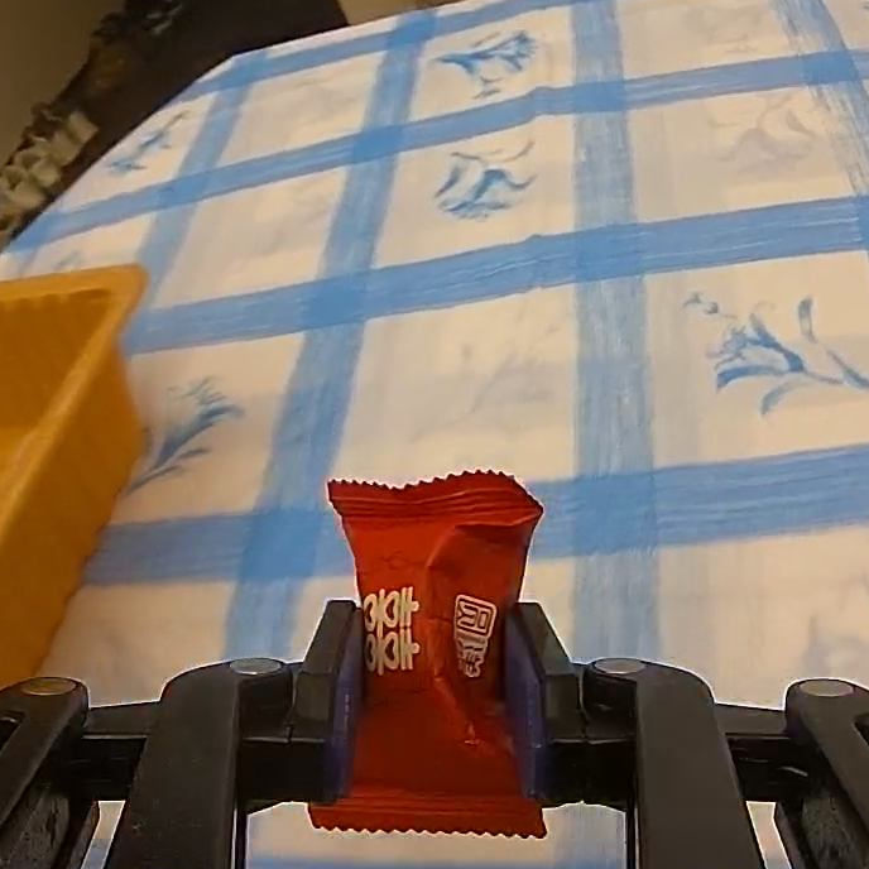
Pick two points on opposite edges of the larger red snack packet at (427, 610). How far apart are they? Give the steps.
True size ≈ 5.3 cm
Endpoints: (427, 481), (427, 833)
Apparent size = 833 - 481 = 352 px
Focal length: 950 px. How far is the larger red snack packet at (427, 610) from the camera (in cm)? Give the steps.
Depth = focal length * true size / apparent size = 950 * 5.3 / 352 = 14.3 cm
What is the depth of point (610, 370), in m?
0.319
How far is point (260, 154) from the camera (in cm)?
49.8
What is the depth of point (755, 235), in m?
0.339
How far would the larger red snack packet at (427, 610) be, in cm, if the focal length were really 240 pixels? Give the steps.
Depth = focal length * true size / apparent size = 240 * 5.3 / 352 = 3.6 cm
